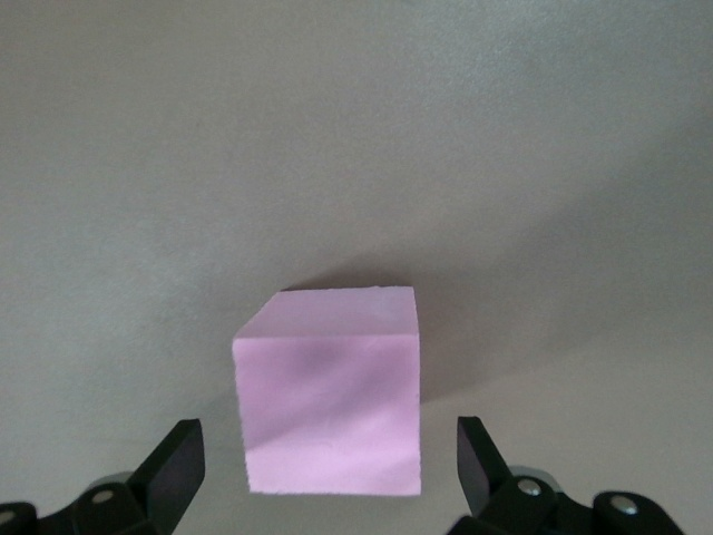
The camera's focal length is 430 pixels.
the pink cube located at 331,390 vertical alignment error from the gripper's centerline, hand camera (centimeters) ... up: 2.5
lateral gap from the gripper to the pink cube located at 331,390 (centimeters) ... right: 0.2
lens-to-pink cube located at 331,390 distance (centimeters) ... 13.6
